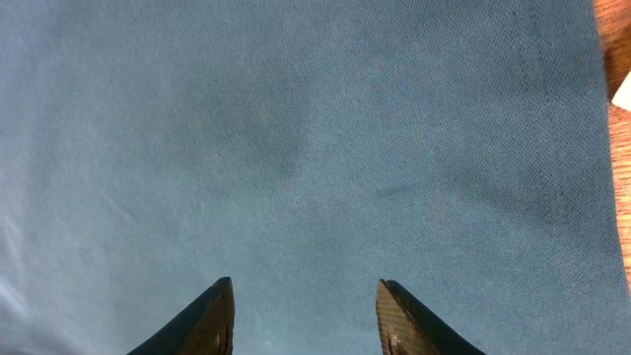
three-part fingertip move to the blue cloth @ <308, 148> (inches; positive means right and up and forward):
-0.1, 0.6, 3.3
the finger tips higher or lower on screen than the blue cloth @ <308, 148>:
lower
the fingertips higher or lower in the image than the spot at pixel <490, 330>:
higher
